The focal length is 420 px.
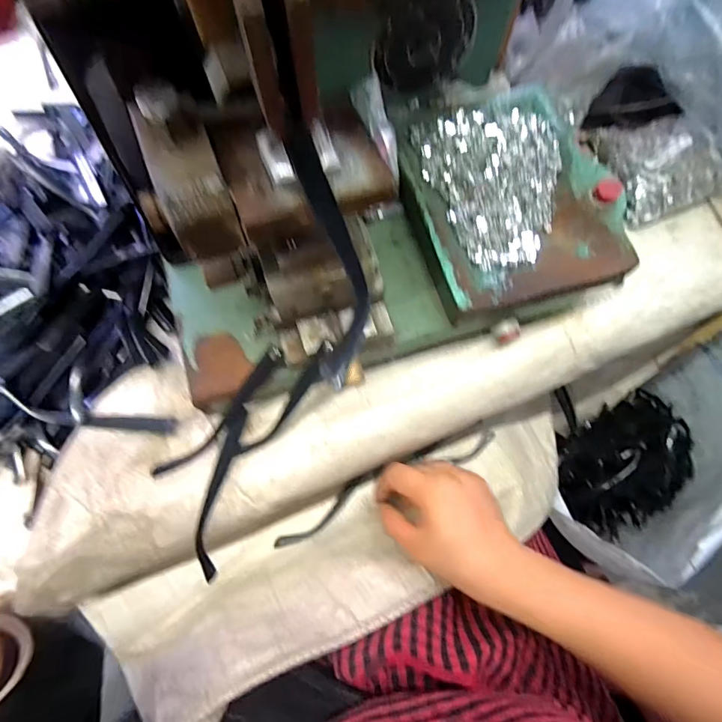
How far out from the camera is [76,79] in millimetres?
249

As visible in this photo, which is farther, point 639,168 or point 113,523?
point 639,168

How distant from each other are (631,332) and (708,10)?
0.936 feet

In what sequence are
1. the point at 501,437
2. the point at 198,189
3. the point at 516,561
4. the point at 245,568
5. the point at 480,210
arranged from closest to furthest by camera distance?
the point at 198,189 < the point at 516,561 < the point at 480,210 < the point at 245,568 < the point at 501,437

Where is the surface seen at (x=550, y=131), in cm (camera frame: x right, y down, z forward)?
(16.8, -20.4, 37.4)

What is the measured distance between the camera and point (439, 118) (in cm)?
37.5

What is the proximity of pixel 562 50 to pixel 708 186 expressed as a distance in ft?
0.685

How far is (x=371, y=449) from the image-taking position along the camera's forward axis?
1.181 ft

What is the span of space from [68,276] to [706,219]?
25.12 inches

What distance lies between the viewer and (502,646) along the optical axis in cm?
31.4

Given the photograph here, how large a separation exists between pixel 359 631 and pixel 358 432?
0.492 feet

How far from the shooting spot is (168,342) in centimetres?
38.1

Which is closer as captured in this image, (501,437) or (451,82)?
(451,82)

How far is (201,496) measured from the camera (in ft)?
1.099

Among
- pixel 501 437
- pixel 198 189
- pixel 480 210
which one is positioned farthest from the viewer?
pixel 501 437

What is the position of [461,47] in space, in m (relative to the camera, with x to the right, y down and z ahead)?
(0.081, -0.251, 0.337)

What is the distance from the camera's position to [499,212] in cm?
35.3

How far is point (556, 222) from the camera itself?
35.7 centimetres

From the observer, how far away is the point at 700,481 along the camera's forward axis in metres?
0.821

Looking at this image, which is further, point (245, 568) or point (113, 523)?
point (245, 568)

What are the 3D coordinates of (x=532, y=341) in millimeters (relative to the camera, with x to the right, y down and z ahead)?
(158, -18, 390)

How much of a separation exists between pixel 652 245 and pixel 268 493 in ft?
1.498

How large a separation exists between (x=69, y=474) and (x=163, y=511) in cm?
7.9
